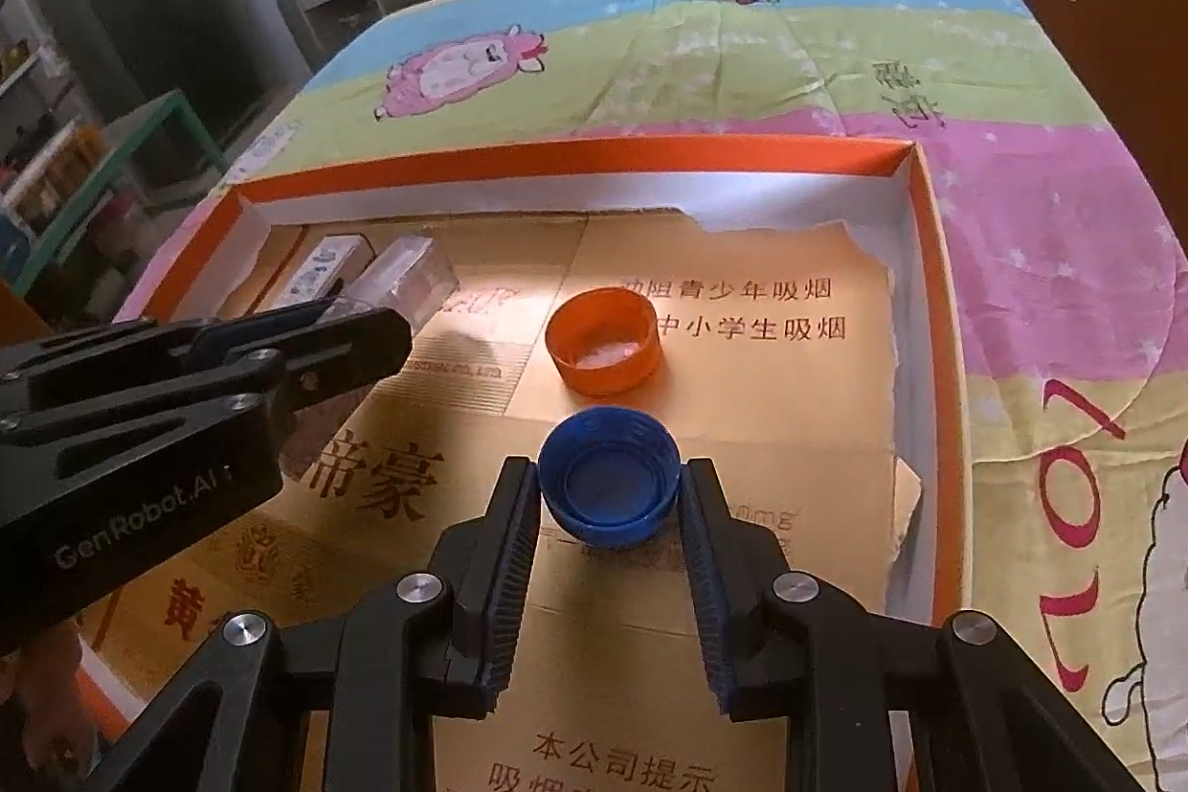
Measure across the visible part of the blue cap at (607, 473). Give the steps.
True span ~ 3.1 cm
Edges: (597, 548), (618, 406)
Span in pixels = sqrt((618 - 597)**2 + (548 - 406)**2) = 144 px
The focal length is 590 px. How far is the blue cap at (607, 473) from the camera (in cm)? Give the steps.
Distance from the camera = focal length * true span / span in pixels = 590 * 3.1 / 144 = 12.7 cm
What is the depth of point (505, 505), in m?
0.096
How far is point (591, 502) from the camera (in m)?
0.125
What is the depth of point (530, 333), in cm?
18.1
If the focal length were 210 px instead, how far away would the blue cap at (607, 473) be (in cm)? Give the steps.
Distance from the camera = focal length * true span / span in pixels = 210 * 3.1 / 144 = 4.5 cm
